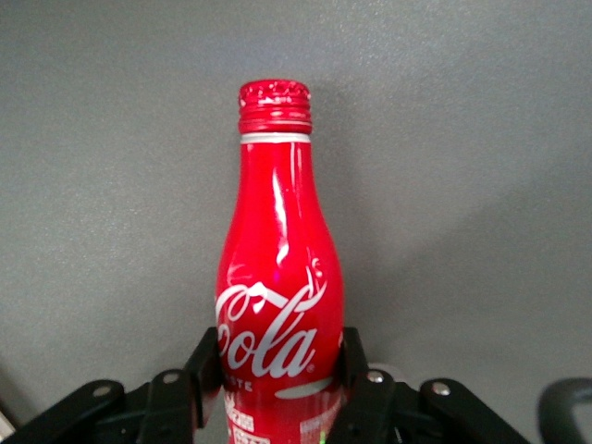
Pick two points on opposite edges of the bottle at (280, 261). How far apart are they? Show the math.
True span ≈ 4.3 cm
Opposite edges: (220, 261), (338, 261)
Span in the image = 338 − 220 = 118 px
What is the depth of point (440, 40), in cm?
15.4
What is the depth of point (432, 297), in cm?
16.9
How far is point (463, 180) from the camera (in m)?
0.161
